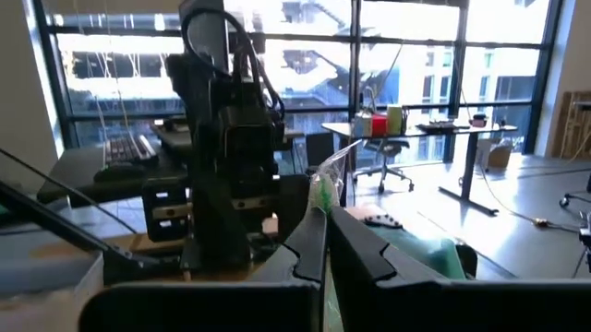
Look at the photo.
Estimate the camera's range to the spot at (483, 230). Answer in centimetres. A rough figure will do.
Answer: 247 centimetres
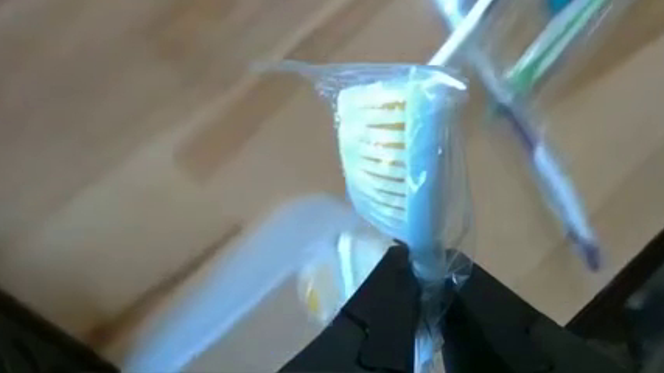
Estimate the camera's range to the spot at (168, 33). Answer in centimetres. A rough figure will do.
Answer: 20 centimetres
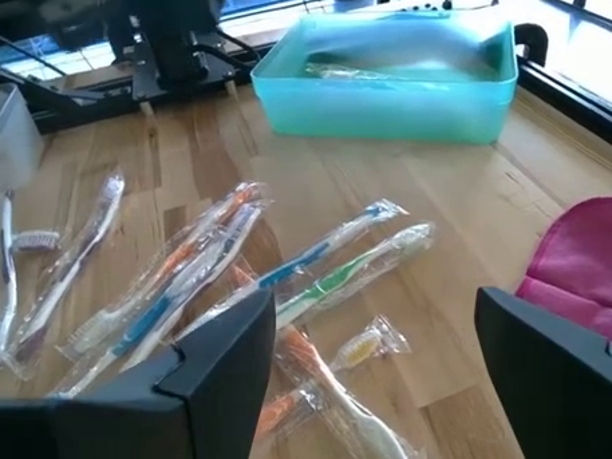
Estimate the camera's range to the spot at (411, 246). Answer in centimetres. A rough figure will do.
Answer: 32 centimetres
